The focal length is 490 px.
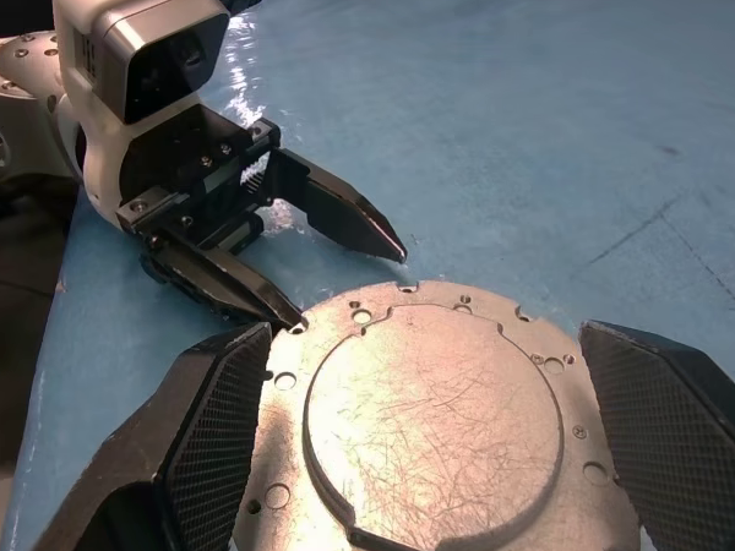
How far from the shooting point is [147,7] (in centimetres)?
14.3

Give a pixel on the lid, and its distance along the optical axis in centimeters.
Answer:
(431, 434), 9.1 centimeters

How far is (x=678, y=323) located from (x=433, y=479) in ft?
0.452

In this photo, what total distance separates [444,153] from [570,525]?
21.5 centimetres

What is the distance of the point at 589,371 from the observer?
98mm

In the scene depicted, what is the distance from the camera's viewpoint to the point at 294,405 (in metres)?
0.105

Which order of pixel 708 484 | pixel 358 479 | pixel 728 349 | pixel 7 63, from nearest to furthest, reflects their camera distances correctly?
pixel 708 484
pixel 358 479
pixel 728 349
pixel 7 63

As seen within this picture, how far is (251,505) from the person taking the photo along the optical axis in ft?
0.305

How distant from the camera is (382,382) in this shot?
10.1cm

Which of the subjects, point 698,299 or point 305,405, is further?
point 698,299

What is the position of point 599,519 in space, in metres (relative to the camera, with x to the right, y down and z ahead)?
(0.041, 0.044, 0.084)

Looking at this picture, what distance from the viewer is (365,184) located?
0.256 m

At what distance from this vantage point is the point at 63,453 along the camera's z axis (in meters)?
0.164

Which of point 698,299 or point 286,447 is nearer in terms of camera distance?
point 286,447

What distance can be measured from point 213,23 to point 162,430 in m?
0.139

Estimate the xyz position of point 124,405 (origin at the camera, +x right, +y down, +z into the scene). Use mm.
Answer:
(-89, 48, 175)

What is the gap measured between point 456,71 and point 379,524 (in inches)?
12.69

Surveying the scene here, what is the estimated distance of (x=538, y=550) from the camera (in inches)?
3.21
